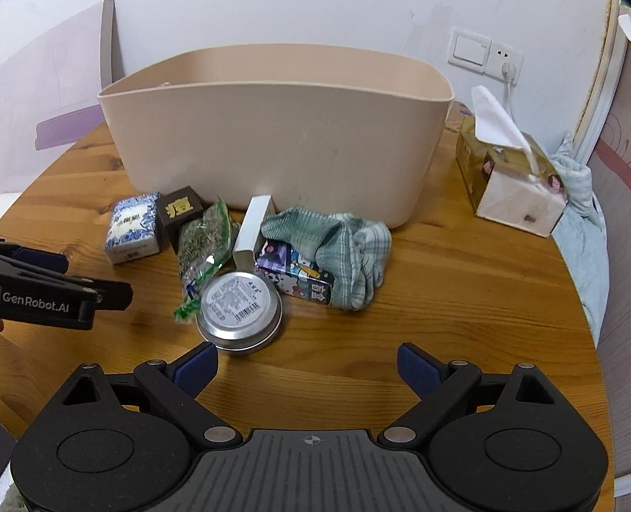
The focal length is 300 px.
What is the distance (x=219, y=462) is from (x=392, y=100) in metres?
0.175

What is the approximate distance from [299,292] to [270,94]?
124 millimetres

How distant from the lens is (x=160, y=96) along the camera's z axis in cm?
16.8

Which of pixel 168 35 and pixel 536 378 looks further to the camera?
pixel 168 35

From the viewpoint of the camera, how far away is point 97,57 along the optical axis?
18.44 inches

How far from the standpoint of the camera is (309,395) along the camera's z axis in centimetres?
15.5

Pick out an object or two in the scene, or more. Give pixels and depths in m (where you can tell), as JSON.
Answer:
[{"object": "tissue box", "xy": [510, 181], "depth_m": 0.232}, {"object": "pale blue cloth", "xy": [580, 201]}, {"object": "white box", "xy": [252, 229], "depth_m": 0.196}, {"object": "gold character", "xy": [180, 207], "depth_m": 0.212}, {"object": "blue-and-white box", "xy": [132, 227], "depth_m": 0.210}, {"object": "green checked cloth", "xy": [339, 246], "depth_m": 0.165}]

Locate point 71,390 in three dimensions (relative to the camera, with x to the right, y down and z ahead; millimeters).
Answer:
(-71, 38, 60)

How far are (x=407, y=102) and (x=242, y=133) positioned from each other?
0.105 metres

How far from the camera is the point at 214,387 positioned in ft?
0.505

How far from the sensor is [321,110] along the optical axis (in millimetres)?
163

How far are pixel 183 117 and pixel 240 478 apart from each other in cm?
20.7

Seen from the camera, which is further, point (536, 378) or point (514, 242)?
point (514, 242)

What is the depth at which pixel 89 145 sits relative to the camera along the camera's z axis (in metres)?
0.385

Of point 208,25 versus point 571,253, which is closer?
point 571,253

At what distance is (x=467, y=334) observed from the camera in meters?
0.183

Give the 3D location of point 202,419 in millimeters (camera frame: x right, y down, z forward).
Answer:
(-26, 38, 60)

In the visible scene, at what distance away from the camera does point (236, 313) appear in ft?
0.546
